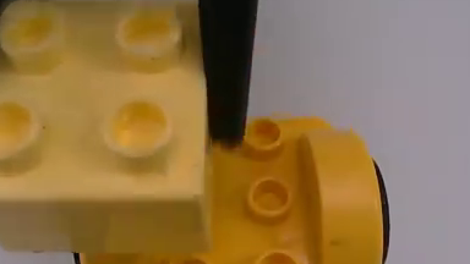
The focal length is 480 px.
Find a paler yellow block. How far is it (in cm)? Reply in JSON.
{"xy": [83, 144], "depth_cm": 6.1}
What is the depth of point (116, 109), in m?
0.061
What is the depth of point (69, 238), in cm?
6.8
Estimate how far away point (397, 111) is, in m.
0.138
